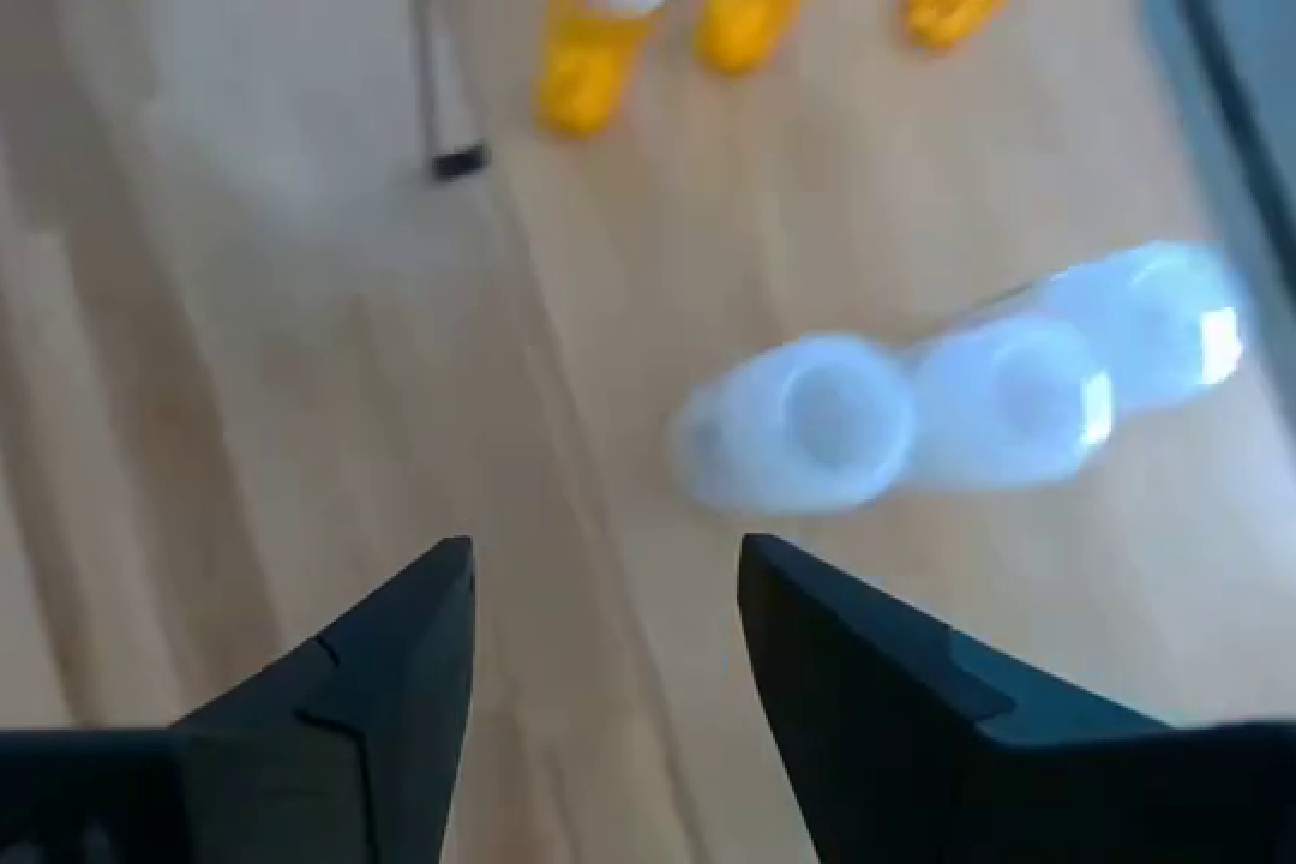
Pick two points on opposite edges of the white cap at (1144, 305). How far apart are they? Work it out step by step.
True span ≈ 3.1 cm
Endpoints: (1126, 252), (1177, 402)
Span in pixels = √((1177 − 1126)² + (402 − 252)²) = 158 px
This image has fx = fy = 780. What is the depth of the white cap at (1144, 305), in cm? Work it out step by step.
Distance from the camera = focal length × true span / span in pixels = 780 × 3.1 / 158 = 15.3 cm
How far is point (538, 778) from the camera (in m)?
0.33
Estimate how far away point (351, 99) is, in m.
0.35
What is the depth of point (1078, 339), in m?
0.15
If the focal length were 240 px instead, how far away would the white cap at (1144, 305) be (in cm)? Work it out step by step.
Distance from the camera = focal length × true span / span in pixels = 240 × 3.1 / 158 = 4.7 cm
